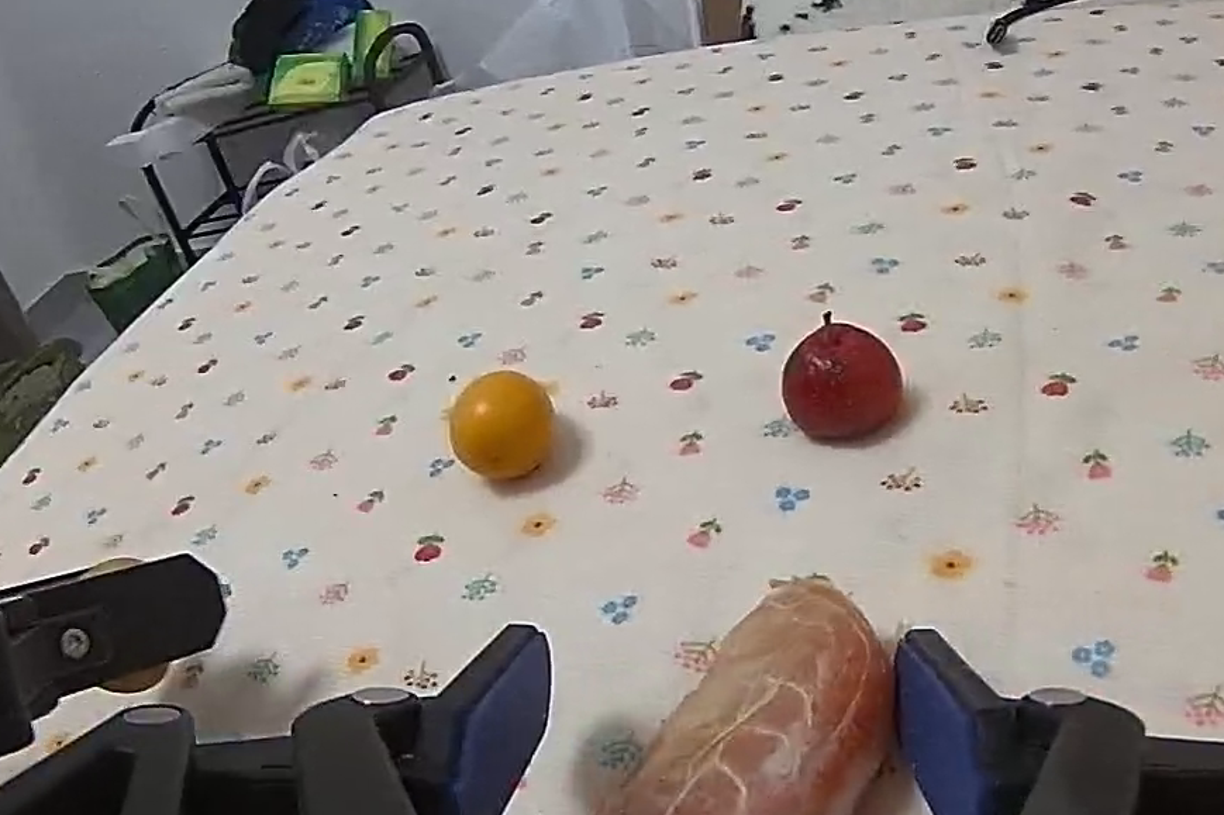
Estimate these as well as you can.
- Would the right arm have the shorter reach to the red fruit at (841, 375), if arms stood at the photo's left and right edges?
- Yes.
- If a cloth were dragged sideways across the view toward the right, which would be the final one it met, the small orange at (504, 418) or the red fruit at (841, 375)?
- The red fruit.
